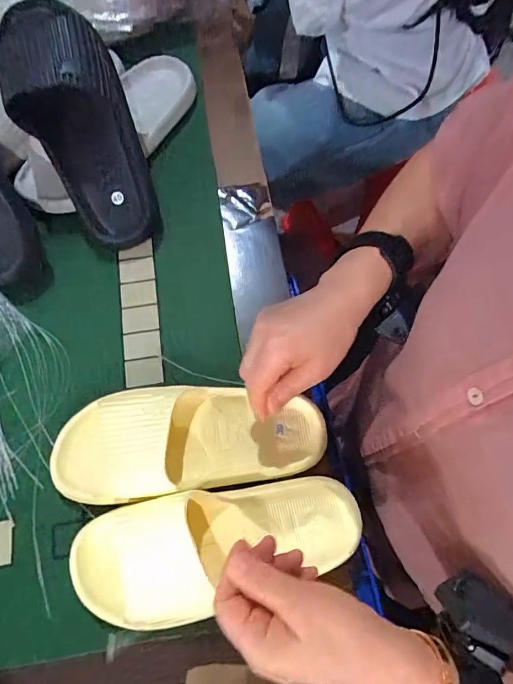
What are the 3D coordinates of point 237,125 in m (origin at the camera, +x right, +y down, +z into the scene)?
(-0.026, -0.314, 0.661)

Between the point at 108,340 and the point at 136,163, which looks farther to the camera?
the point at 136,163

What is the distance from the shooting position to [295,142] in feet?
2.08

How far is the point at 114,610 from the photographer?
0.36 m

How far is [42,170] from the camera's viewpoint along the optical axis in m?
0.54

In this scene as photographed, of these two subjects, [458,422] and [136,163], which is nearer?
[458,422]

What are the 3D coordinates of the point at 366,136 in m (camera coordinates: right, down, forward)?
(0.163, -0.304, 0.669)

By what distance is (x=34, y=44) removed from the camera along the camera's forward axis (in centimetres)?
46.1

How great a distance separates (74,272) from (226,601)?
382mm

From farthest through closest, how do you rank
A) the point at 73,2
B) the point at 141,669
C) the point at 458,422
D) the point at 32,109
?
1. the point at 73,2
2. the point at 32,109
3. the point at 141,669
4. the point at 458,422

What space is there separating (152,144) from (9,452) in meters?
0.40

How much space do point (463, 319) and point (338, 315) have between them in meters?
0.09

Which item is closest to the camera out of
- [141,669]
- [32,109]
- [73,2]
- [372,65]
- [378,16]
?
[141,669]

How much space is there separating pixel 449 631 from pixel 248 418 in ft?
0.76

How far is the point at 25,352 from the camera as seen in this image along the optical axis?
471mm

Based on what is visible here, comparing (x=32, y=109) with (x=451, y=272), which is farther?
(x=32, y=109)

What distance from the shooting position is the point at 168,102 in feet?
2.03

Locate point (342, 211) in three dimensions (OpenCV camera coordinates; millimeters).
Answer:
(215, -323, 1113)

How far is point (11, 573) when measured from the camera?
393 mm

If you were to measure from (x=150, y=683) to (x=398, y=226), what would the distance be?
0.45m

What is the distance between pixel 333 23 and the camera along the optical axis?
1.772 ft

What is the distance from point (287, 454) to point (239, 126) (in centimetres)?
49.4

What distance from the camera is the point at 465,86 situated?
0.69 metres
